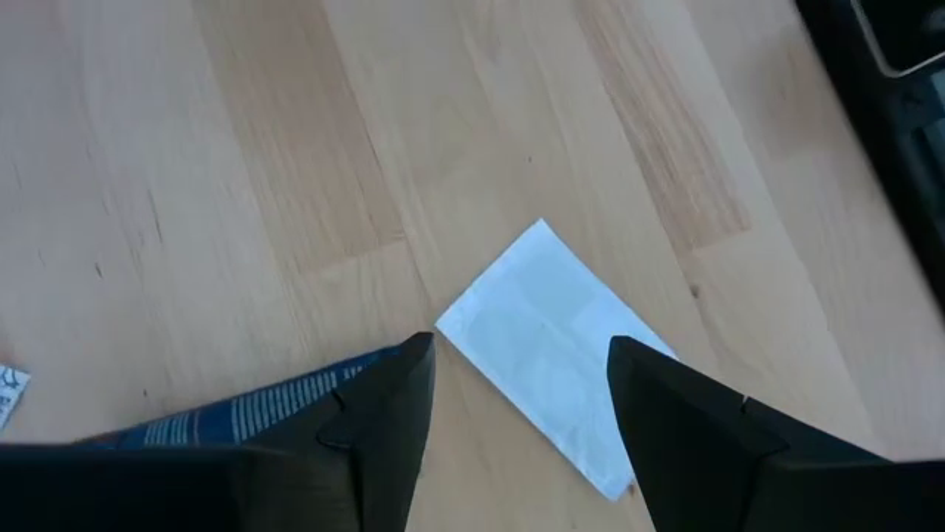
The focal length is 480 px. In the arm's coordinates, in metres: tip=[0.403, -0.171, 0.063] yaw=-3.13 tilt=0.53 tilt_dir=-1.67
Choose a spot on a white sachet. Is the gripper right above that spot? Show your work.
White sachet: pixel (552, 348)
Where the gripper would land: (494, 355)
Error right in the picture ≈ 0.022 m
Error up in the picture ≈ 0.002 m
Picture right, in the arm's axes = (cos(yaw), sin(yaw)) = (cos(-3.13), sin(-3.13)) = (-1.000, -0.012)
Picture up, in the arm's axes = (-sin(yaw), cos(yaw)) = (0.012, -1.000)
Move = error right · picture right + error up · picture up = 0.022 · (-1.000, -0.012) + 0.002 · (0.012, -1.000) = (-0.022, -0.002) m
Goal = tip + move = (0.403, -0.171) + (-0.022, -0.002) = (0.381, -0.173) m
Distance to move = √((-0.022)² + (-0.002)²) = 0.022 m
Lined up (within 0.02 m)? 0.022 ≥ 0.02, so no
